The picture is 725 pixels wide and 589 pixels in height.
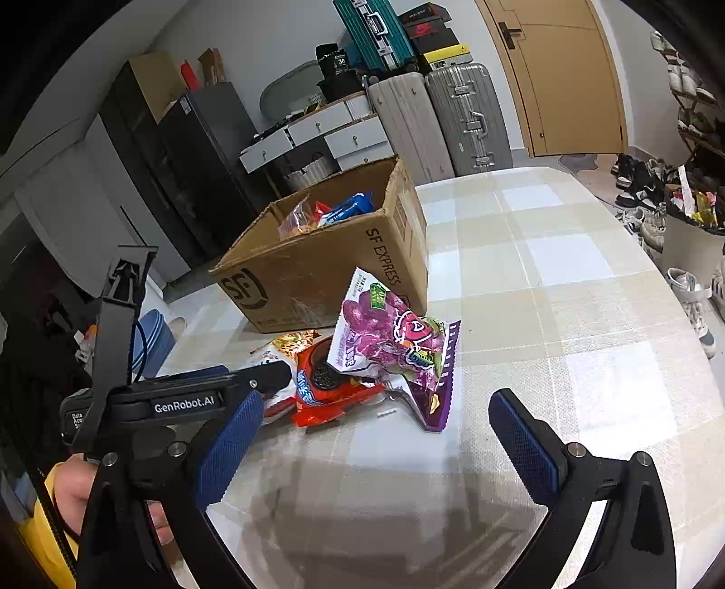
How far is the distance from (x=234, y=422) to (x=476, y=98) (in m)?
1.740

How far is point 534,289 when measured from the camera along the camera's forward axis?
226 millimetres

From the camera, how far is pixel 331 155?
1705mm

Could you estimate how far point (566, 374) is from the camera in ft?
0.531

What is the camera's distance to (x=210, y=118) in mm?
1471

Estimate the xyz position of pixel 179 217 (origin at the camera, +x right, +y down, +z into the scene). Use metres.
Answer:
(-2.054, -1.011, 2.246)

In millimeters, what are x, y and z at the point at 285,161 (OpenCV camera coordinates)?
(-669, -1132, 1768)

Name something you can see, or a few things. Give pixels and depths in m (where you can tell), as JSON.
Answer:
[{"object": "red cookie pack", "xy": [326, 381], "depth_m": 0.187}, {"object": "blue cookie pack", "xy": [349, 206], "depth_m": 0.277}, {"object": "red-and-white noodle snack bag", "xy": [290, 342], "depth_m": 0.233}, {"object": "purple grape candy bag", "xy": [390, 345], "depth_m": 0.180}, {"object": "yellow sleeve", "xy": [47, 538]}, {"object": "checked tablecloth", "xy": [544, 272], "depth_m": 0.234}]

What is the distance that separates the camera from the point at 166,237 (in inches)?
96.82

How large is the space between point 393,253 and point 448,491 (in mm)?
171

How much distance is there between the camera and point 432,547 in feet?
0.387

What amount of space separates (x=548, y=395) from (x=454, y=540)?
0.368 feet

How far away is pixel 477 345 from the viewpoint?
21.1cm

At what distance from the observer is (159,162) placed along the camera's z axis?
5.705 ft

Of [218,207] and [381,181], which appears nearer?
[381,181]

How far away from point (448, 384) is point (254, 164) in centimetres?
213.6

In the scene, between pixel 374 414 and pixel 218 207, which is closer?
pixel 374 414

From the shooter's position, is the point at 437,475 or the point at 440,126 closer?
the point at 437,475
